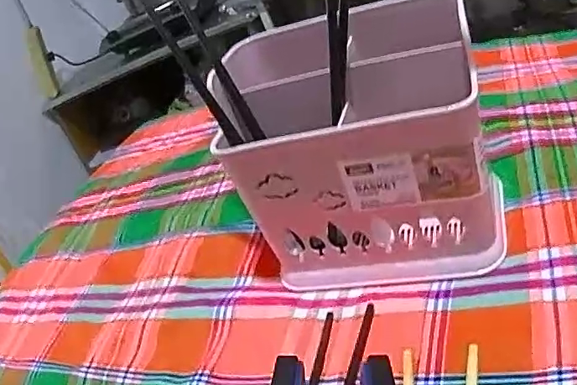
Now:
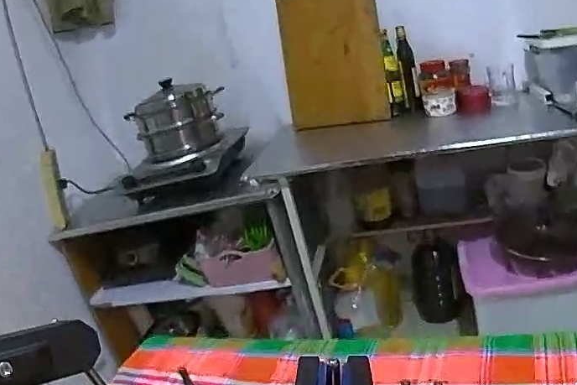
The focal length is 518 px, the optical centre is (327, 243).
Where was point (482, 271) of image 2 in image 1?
hidden
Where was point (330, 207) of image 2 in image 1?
hidden
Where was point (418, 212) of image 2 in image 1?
hidden
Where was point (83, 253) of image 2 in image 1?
[77, 120]
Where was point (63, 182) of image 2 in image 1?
[50, 55]
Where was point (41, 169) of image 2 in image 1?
[28, 47]
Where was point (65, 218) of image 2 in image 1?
[57, 88]
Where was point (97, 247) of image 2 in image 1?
[90, 112]
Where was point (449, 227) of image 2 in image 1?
hidden
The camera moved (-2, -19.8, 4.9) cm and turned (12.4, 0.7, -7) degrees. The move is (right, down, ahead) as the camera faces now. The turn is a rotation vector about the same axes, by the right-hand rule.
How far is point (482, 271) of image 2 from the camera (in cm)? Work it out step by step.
In image 1: hidden, so can't triangulate
Estimated depth ≈ 143.2 cm
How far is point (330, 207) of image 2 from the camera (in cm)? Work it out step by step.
In image 1: hidden, so can't triangulate
Estimated depth ≈ 163.5 cm
